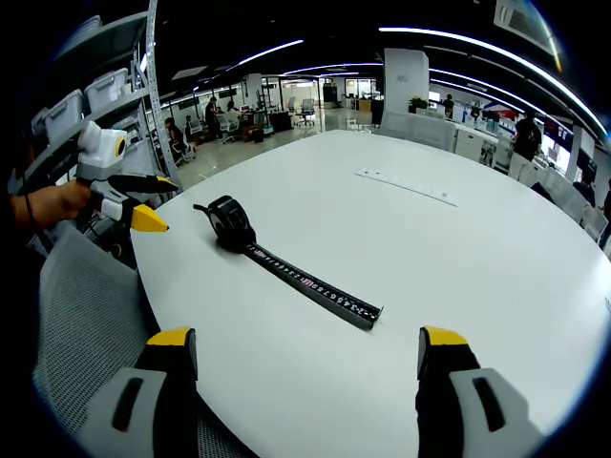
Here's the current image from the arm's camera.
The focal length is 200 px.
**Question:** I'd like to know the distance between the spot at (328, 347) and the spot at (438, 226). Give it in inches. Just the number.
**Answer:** 12.3

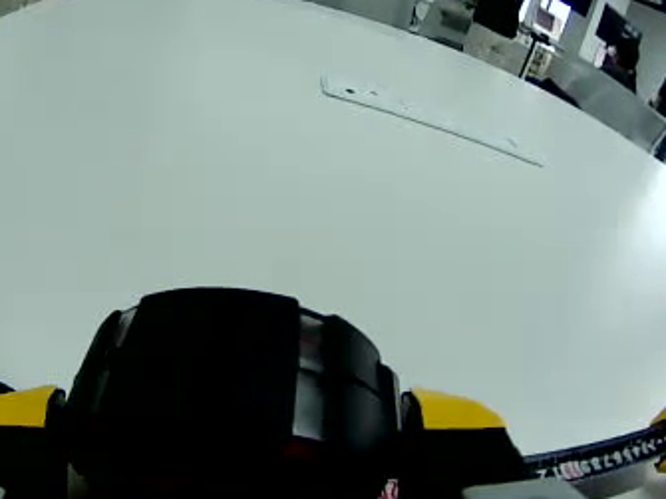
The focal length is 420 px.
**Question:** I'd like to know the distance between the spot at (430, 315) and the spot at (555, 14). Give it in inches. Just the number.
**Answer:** 162.7

